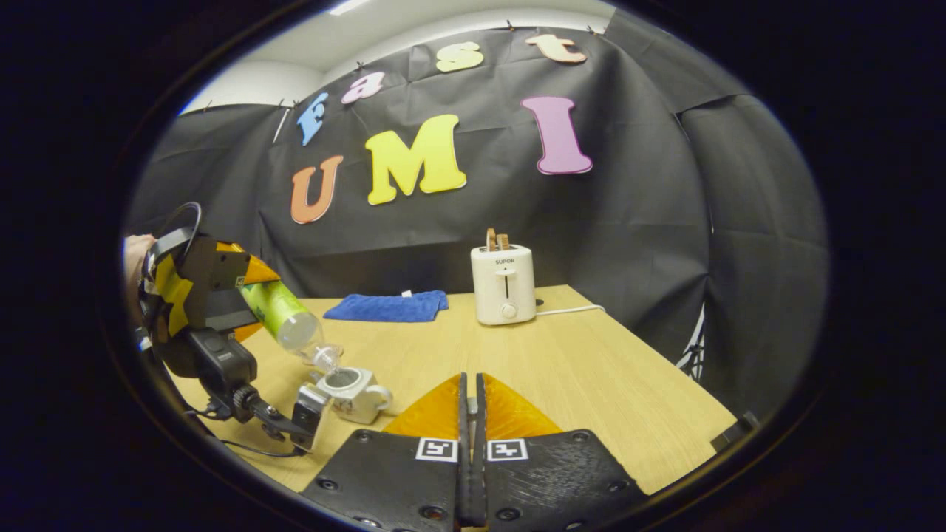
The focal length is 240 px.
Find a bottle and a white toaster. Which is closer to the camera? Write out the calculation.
Bottle: pixel (284, 324), depth ≈ 17.5 cm
White toaster: pixel (504, 281), depth ≈ 43.9 cm
Comparison: 17.5 < 43.9
Closer to the camera: bottle
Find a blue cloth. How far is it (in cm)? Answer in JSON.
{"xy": [359, 307], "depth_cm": 59.8}
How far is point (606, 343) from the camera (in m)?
0.316
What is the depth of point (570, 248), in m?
0.629
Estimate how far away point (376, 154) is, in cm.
67.7
